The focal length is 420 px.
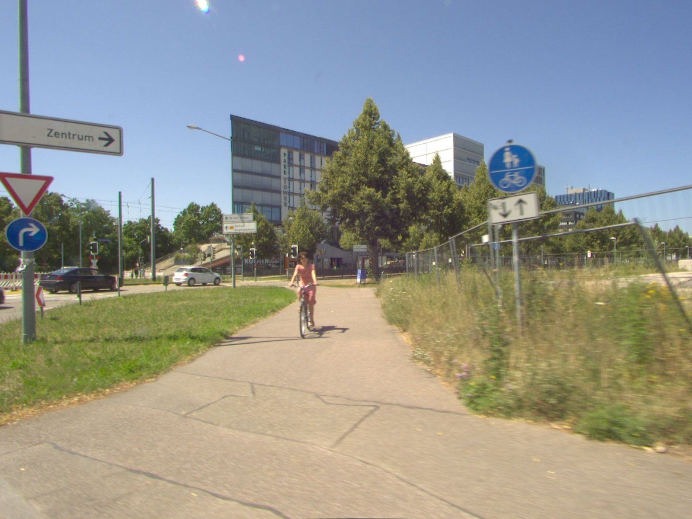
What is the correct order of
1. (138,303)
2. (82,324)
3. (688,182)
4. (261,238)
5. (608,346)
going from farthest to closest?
(261,238) > (138,303) > (82,324) > (608,346) > (688,182)

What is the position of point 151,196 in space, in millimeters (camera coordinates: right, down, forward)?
(-16829, -5248, 37217)

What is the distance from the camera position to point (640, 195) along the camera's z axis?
3.70m

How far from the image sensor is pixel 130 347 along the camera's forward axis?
292 inches

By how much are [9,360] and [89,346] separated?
1170 mm

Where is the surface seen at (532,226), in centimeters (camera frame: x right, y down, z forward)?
(2346, -397, 5298)

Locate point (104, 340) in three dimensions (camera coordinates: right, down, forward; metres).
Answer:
(-4.45, 1.43, 7.92)

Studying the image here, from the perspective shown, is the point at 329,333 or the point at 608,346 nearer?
the point at 608,346

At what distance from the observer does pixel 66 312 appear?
1256cm

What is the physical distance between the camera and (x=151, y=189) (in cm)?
3724

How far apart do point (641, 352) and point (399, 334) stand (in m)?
3.33

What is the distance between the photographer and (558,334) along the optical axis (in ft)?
14.7

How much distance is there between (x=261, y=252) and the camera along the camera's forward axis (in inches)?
2742

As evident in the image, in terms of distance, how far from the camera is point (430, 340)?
241 inches

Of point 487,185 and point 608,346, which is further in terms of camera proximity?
point 487,185

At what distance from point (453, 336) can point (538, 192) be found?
56.0 metres

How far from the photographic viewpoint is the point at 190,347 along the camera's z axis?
26.5 feet

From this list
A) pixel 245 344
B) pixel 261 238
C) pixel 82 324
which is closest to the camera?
pixel 245 344

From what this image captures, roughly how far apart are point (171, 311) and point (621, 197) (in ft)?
40.4

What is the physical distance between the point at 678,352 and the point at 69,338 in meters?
9.44

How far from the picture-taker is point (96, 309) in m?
13.8

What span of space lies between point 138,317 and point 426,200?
27733 millimetres
